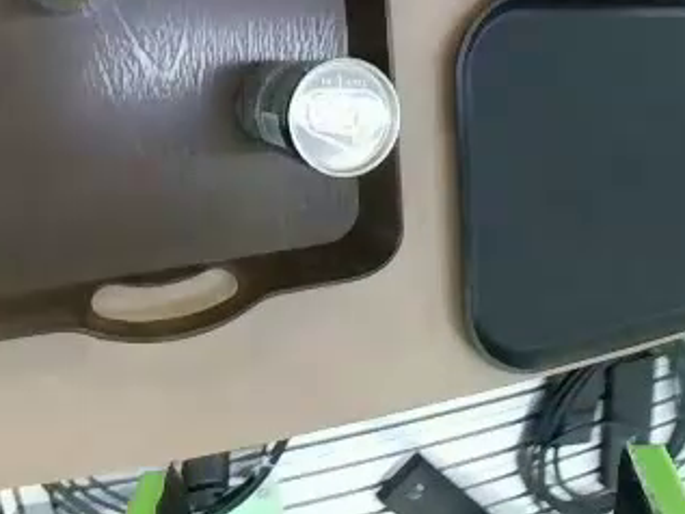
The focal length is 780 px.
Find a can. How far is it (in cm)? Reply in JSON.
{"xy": [333, 115], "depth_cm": 33.7}
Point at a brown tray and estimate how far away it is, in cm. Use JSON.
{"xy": [70, 158], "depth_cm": 41.1}
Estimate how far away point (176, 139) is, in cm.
43.0
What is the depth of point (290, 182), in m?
0.460
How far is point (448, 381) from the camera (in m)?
0.536
